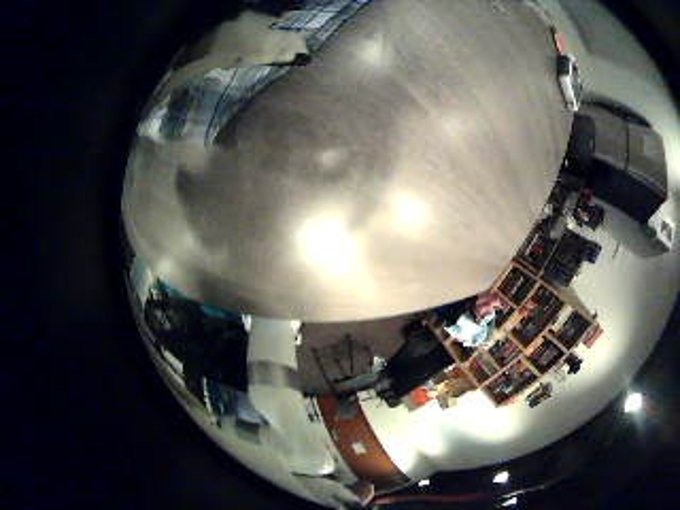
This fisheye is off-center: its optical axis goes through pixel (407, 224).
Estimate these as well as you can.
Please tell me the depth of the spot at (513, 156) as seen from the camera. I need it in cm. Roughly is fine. 24 cm
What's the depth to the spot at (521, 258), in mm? 1578 mm
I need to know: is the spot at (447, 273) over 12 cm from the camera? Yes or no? yes
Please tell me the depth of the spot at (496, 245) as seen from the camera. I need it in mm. 344 mm
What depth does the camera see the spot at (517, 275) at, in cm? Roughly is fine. 159 cm
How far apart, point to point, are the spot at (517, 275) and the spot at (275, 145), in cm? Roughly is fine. 215 cm
